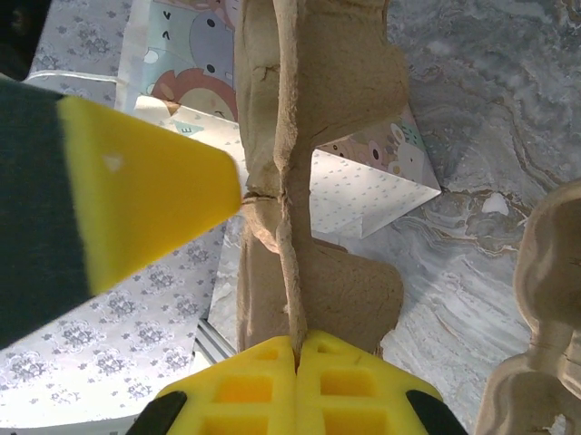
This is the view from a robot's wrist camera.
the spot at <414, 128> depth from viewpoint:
34.8 cm.
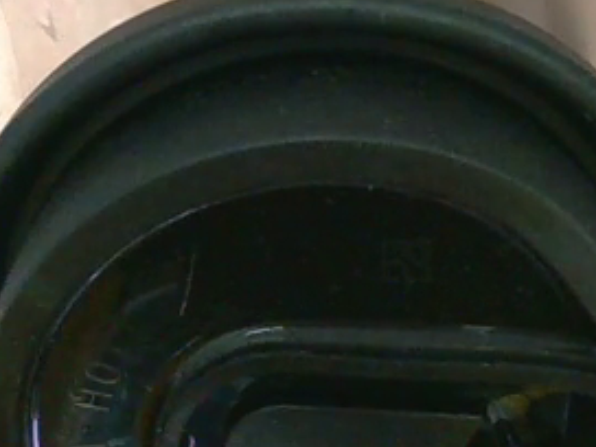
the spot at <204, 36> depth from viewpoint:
8.1 cm.
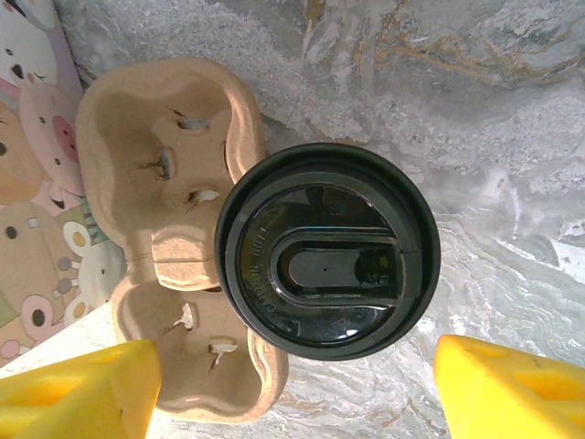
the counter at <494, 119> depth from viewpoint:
20.2 cm.
